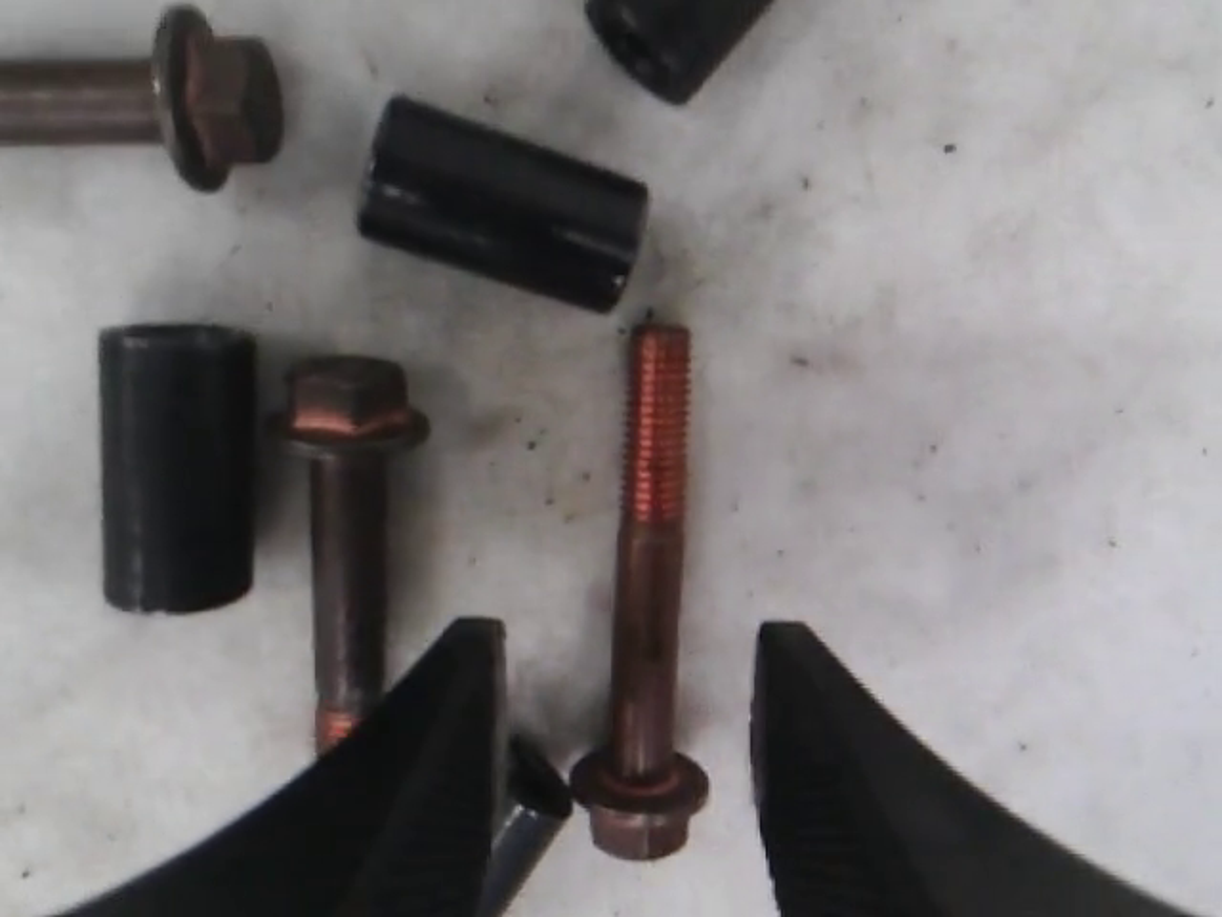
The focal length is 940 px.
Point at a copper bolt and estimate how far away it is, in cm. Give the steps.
Location: (652, 610)
Edge pixels: (639, 325), (639, 860)
Span in pixels = 860 - 325 = 535 px
Actual span ≈ 7.6 cm
Distance from the camera = focal length · actual span / span in pixels = 940 · 7.6 / 535 = 13.4 cm
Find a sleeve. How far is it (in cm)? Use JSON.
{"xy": [176, 469], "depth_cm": 11.4}
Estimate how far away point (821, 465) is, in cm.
14.3
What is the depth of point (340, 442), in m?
0.115
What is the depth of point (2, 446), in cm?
12.6
